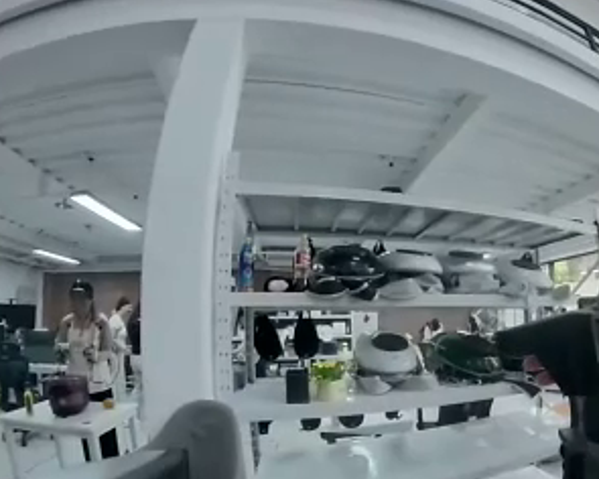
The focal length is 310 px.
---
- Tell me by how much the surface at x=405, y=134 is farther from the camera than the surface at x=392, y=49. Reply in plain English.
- How much farther the surface at x=405, y=134 is than the surface at x=392, y=49 from the camera: 1.04 m.
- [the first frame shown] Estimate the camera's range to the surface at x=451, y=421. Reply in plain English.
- Relative to the camera, the surface at x=451, y=421 sits at a depth of 1.66 m.
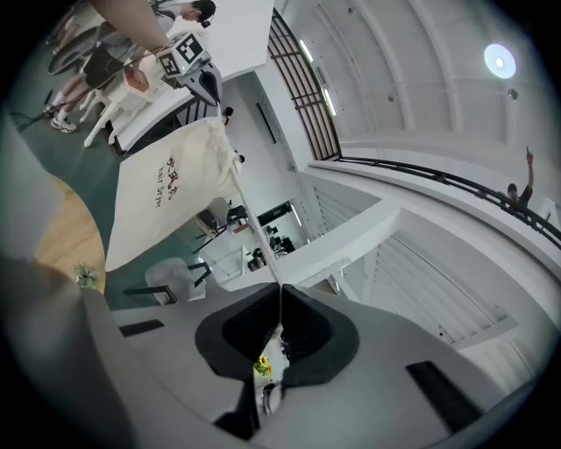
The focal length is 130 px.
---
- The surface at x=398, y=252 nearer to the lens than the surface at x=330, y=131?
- Yes.
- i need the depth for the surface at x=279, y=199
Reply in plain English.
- Relative to the camera, the surface at x=279, y=199 sits at a depth of 4.50 m.
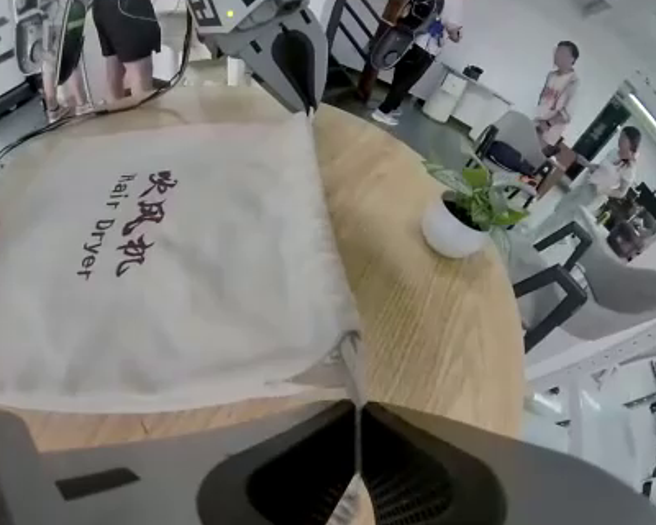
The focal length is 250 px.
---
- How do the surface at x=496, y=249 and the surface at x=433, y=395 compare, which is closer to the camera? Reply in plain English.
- Between the surface at x=496, y=249 and the surface at x=433, y=395, the one closer to the camera is the surface at x=433, y=395.
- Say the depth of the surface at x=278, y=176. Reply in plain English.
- From where the picture was taken, the surface at x=278, y=176 is about 0.22 m away.
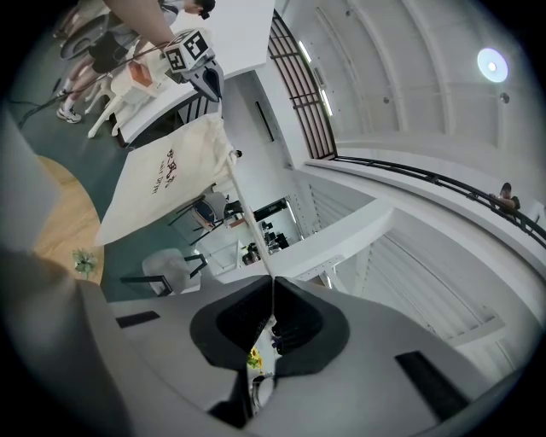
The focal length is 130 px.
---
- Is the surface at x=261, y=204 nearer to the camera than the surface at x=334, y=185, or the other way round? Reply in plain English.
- In this photo, of the surface at x=334, y=185 and the surface at x=261, y=204, the one closer to the camera is the surface at x=334, y=185.
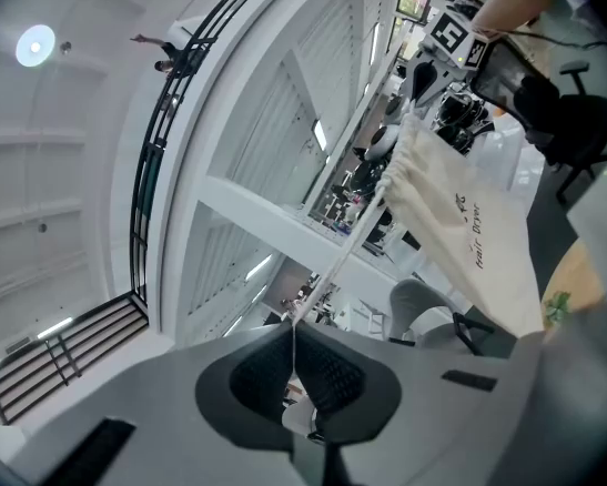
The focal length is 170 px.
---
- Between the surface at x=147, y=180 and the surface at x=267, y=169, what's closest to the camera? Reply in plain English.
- Of the two, the surface at x=147, y=180 and the surface at x=267, y=169, the one nearest the camera is the surface at x=147, y=180.
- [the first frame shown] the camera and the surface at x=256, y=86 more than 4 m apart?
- No.
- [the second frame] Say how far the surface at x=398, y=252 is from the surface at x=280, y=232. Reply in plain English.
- The distance of the surface at x=398, y=252 from the surface at x=280, y=232 is about 4.80 m.
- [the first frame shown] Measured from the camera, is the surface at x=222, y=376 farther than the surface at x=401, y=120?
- No.
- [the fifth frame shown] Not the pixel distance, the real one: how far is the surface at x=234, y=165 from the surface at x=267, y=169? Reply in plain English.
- Between the surface at x=234, y=165 and the surface at x=267, y=169, the distance is 0.76 m.
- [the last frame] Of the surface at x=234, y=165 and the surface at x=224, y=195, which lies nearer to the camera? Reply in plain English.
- In the depth comparison of the surface at x=234, y=165 and the surface at x=224, y=195, the closer one is the surface at x=224, y=195.
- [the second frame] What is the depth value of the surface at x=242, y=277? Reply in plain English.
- Seen from the camera, the surface at x=242, y=277 lies at a depth of 1.06 m.
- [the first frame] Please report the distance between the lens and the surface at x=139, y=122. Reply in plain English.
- The range from the camera to the surface at x=139, y=122 is 2.48 m.
